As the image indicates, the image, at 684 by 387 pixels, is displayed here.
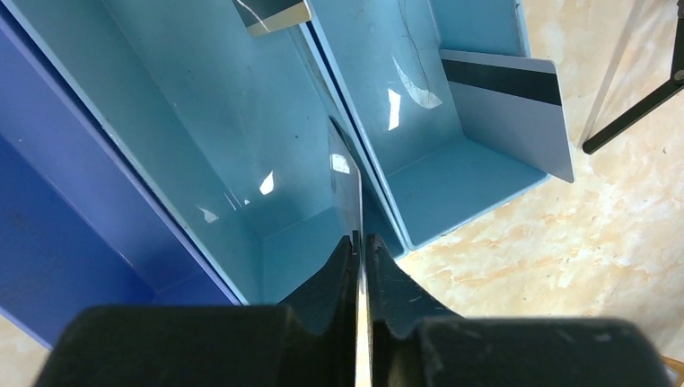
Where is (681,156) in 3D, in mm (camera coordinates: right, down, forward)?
(255, -28, 275)

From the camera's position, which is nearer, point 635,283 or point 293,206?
point 293,206

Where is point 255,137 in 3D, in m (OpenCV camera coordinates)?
(-0.045, -0.029, 0.207)

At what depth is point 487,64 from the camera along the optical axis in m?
0.169

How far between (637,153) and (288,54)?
25.3 cm

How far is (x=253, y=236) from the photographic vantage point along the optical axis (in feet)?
0.726

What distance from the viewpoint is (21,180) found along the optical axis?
0.180m

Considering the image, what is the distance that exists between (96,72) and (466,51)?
15.2 centimetres

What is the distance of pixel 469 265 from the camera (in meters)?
0.278

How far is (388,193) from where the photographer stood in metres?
0.156

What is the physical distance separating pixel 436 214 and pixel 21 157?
0.195m

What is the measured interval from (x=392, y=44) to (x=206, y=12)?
9.1cm

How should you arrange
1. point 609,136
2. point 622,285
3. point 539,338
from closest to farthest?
point 539,338
point 609,136
point 622,285

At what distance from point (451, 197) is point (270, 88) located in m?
0.105

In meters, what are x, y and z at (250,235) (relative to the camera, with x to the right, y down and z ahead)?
(-0.050, 0.023, 0.218)

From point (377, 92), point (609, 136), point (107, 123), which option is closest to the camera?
point (107, 123)

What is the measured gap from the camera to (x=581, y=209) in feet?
0.909

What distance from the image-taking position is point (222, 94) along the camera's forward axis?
0.195 metres

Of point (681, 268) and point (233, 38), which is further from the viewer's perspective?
point (681, 268)

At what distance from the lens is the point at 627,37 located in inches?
8.93

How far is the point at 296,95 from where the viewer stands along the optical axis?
20.2 cm

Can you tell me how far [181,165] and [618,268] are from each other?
0.342 m

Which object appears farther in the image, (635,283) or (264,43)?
(635,283)
